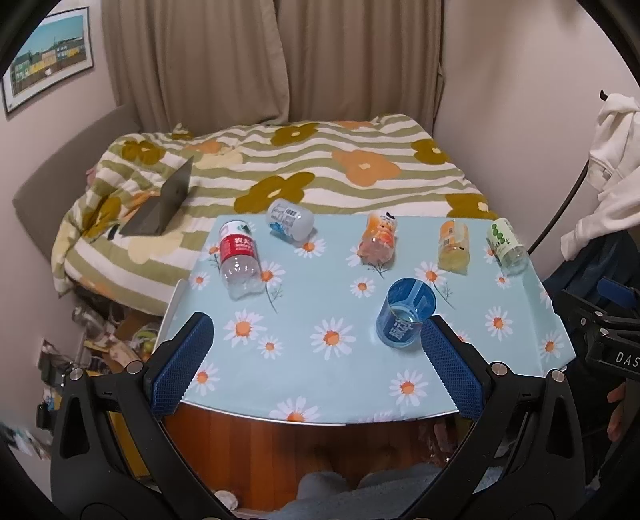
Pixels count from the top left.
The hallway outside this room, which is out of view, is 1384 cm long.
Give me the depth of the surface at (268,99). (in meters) 1.303 m
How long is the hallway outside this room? The hallway is 1384 cm long.
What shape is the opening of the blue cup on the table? Round, like a circle
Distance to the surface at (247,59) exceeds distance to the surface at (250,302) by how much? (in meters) 0.716 m
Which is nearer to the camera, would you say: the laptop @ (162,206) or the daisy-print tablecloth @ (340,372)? the daisy-print tablecloth
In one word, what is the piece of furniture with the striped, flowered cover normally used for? Sleeping
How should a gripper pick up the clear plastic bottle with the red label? Grip it gently around the middle so the thin plastic isn't crushed.
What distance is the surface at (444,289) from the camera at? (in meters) 0.387 m
